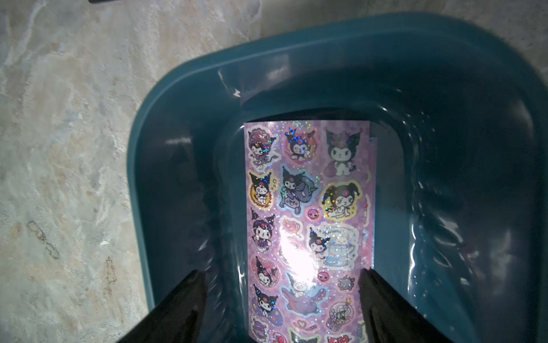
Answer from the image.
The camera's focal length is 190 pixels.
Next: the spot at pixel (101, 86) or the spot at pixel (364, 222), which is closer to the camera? The spot at pixel (364, 222).
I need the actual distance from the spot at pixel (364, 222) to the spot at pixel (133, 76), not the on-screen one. 210 millimeters.
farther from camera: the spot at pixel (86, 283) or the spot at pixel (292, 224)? The spot at pixel (86, 283).
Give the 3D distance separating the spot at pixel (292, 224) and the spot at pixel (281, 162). 41 millimeters.
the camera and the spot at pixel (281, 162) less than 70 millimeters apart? No.
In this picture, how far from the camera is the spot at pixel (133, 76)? 160 millimeters.
